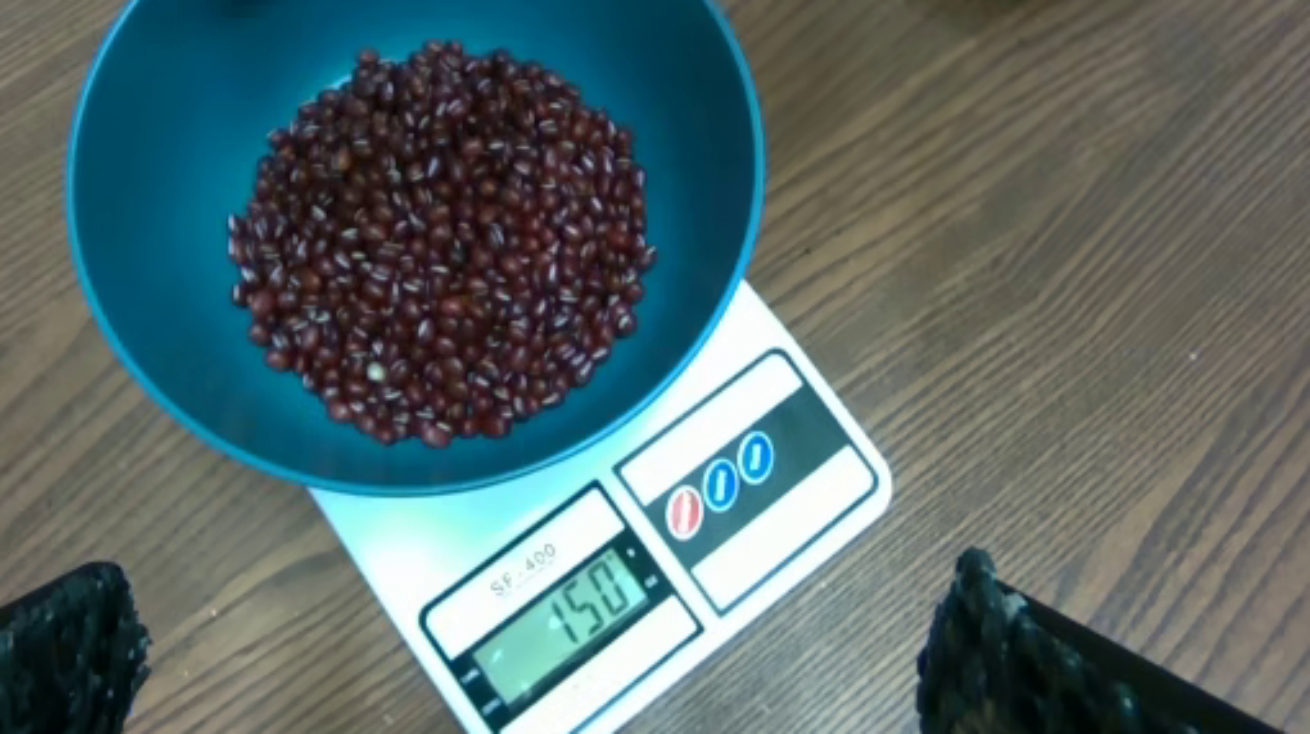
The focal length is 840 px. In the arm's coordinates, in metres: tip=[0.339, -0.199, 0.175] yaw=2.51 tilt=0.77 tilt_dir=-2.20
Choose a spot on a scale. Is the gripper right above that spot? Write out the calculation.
Scale: pixel (563, 581)
Spot straight below the gripper: (540, 598)
Gap right in the image ≈ 0.007 m
Gap up in the image ≈ 0.005 m
Image right, in the arm's axes = (cos(yaw), sin(yaw)) = (cos(2.51), sin(2.51)) = (-0.807, 0.590)
Image up, in the arm's axes = (-sin(yaw), cos(yaw)) = (-0.590, -0.807)
Move = gap right × image right + gap up × image up = 0.007 × (-0.807, 0.590) + 0.005 × (-0.590, -0.807) = (-0.009, 0.000) m
New position = tip + move = (0.339, -0.199) + (-0.009, 0.000) = (0.330, -0.199) m
Length of the move = √((-0.009)² + 0.000²) = 0.009 m
Lined up (within 0.02 m)? 0.009 < 0.02, so yes
